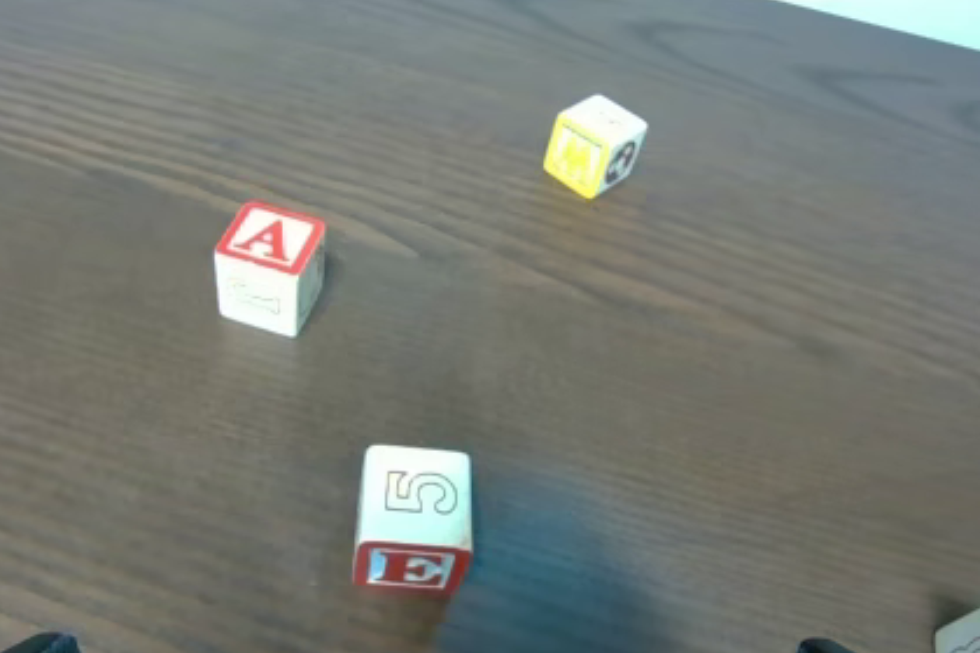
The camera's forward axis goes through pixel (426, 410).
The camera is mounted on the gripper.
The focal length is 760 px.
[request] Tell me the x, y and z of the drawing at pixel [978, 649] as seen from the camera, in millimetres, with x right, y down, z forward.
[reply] 158, 69, 216
